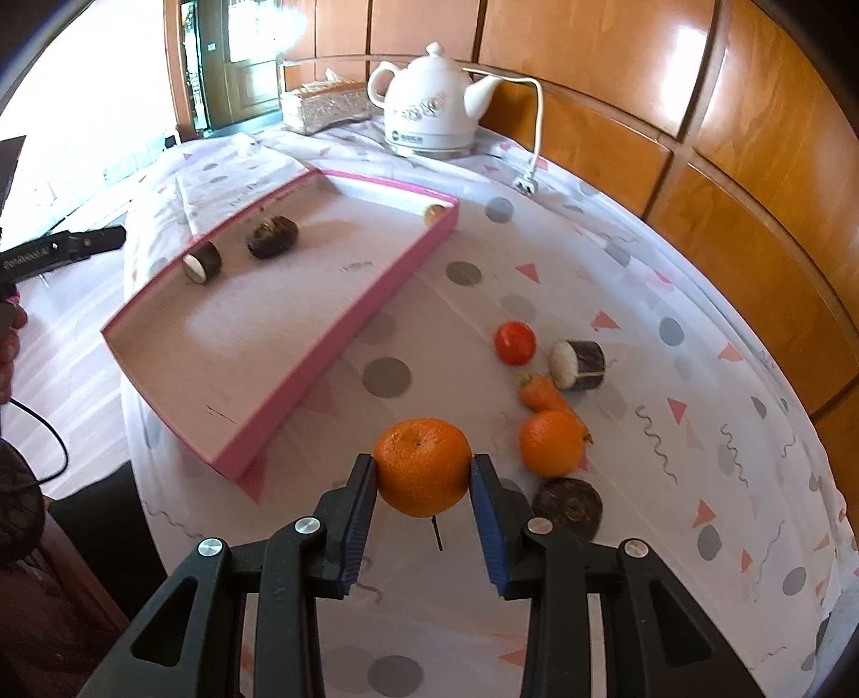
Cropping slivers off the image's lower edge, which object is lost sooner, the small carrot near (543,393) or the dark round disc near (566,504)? the dark round disc
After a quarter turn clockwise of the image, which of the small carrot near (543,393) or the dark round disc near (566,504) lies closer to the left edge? the dark round disc
